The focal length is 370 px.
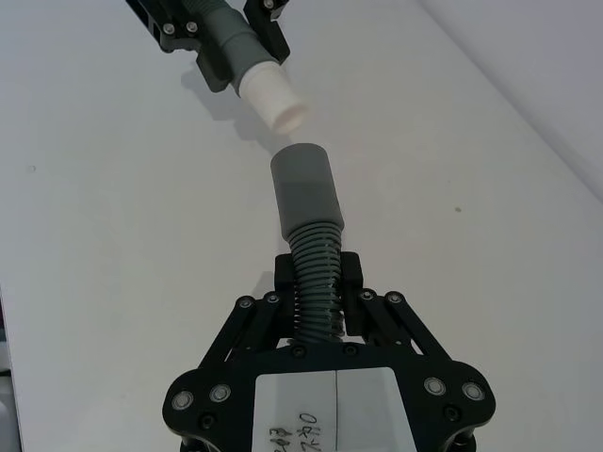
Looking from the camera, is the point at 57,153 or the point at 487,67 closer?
the point at 57,153

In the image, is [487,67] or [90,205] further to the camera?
[487,67]

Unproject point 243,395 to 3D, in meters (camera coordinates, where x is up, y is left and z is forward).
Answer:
(-0.045, 0.016, 0.098)

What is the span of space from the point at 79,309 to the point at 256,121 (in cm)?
18.9

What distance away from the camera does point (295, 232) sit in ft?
0.572

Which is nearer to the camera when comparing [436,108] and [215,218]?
[215,218]

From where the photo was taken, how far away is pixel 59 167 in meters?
0.269

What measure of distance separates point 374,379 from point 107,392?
17.4 cm

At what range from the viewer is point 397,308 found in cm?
14.4

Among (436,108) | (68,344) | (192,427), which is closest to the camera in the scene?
(192,427)

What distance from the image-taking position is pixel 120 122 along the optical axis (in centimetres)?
29.3

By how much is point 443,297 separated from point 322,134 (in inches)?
6.31

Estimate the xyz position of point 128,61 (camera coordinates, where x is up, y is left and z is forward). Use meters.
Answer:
(0.145, 0.154, 0.324)

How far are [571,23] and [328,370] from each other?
1.278ft

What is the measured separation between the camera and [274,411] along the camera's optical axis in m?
0.093

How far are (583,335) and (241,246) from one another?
0.247 m

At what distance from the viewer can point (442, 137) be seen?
12.83 inches

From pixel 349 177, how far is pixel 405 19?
228 mm

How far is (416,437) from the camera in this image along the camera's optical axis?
86mm

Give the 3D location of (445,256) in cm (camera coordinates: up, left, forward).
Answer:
(-2.3, -10.4, 27.2)

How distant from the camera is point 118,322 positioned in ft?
0.732

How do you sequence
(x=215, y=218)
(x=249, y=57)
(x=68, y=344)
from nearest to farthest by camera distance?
(x=249, y=57), (x=68, y=344), (x=215, y=218)

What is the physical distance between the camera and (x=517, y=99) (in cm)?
36.9
